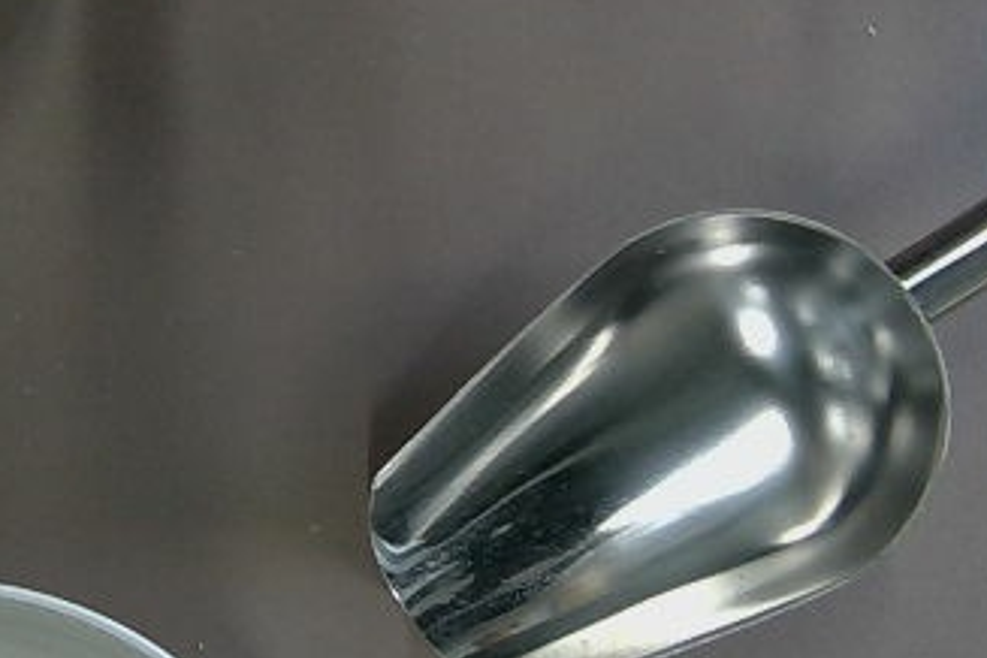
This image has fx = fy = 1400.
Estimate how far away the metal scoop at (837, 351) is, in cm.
33.7
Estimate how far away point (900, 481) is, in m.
0.342
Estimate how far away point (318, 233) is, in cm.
38.3
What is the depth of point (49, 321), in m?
0.383
